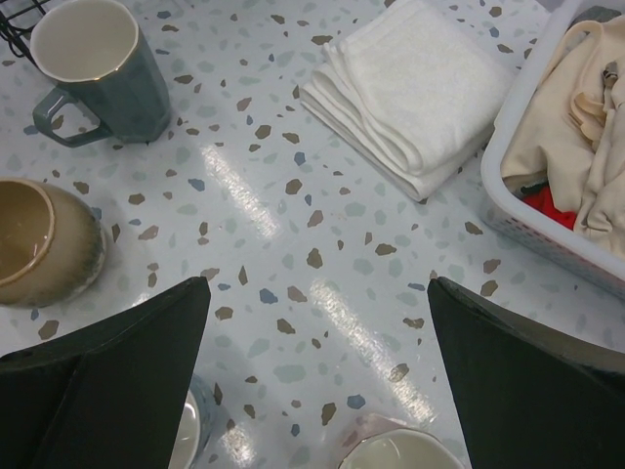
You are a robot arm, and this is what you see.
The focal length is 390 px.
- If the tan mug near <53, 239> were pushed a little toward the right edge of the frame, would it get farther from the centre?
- no
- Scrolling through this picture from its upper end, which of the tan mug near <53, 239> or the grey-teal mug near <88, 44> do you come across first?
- the grey-teal mug
